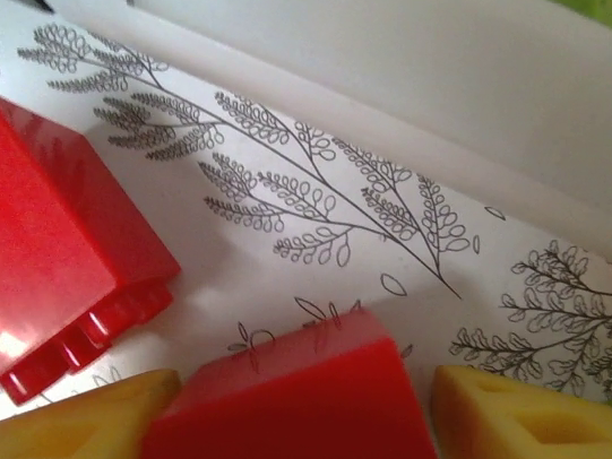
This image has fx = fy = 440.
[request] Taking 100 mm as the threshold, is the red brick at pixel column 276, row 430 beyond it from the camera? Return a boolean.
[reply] false
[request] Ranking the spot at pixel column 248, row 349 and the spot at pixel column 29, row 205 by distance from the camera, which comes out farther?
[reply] the spot at pixel column 248, row 349
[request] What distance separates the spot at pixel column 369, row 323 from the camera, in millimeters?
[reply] approximately 79 mm
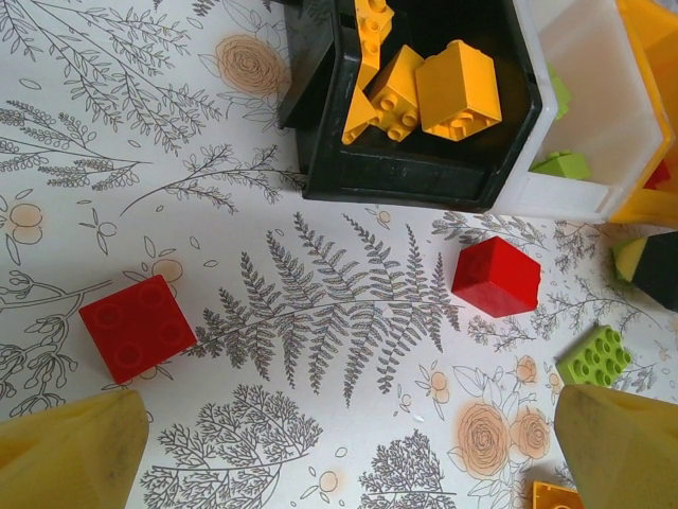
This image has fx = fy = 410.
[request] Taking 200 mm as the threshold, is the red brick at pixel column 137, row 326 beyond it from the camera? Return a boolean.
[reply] false
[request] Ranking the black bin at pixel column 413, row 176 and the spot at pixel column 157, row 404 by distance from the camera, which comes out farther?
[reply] the black bin at pixel column 413, row 176
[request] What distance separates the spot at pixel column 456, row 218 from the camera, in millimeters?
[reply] approximately 275 mm
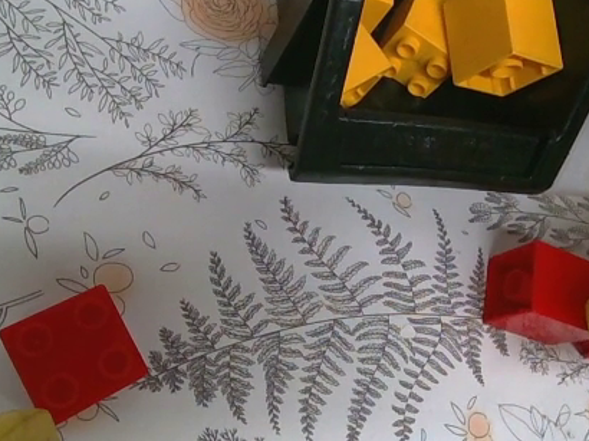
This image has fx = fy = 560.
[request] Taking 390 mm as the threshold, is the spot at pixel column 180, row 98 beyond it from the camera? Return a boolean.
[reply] false
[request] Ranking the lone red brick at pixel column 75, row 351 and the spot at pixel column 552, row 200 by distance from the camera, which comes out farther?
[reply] the spot at pixel column 552, row 200
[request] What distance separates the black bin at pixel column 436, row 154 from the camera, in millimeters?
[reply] approximately 215 mm
